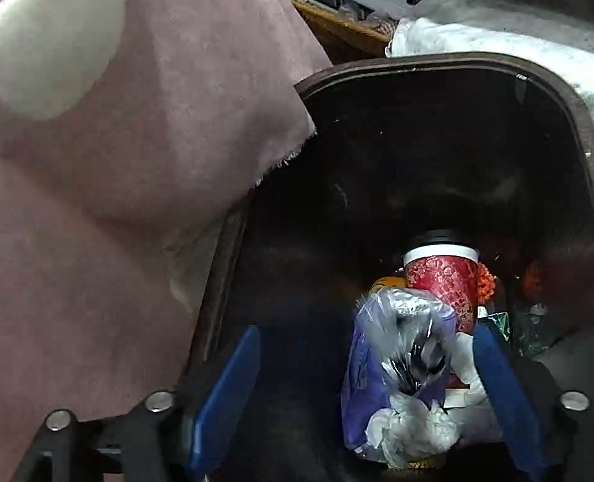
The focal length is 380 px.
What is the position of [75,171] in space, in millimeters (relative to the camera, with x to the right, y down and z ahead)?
(-82, -24, 119)

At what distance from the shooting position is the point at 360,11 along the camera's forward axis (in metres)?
0.538

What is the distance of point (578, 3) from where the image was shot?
0.911 ft

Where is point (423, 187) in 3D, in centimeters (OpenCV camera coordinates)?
(11.8, -5.1, 33.8)

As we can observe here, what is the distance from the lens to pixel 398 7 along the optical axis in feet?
1.562

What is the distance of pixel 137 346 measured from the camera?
147 mm

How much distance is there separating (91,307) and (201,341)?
76 mm

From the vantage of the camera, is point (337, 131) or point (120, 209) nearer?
point (120, 209)

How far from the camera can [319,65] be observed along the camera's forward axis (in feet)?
0.880

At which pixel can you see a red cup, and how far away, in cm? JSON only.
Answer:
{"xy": [444, 280], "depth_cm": 34.9}

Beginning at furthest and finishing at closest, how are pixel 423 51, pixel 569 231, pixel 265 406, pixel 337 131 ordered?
pixel 423 51
pixel 337 131
pixel 265 406
pixel 569 231

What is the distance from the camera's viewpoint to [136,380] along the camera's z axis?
0.143 m

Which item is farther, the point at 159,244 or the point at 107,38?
the point at 159,244

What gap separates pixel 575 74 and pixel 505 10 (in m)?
0.167

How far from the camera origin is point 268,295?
24.4cm

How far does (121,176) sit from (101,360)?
0.239ft

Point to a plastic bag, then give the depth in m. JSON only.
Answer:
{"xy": [398, 382], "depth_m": 0.311}

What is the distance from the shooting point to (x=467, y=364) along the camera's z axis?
298 mm

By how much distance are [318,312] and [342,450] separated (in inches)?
5.23
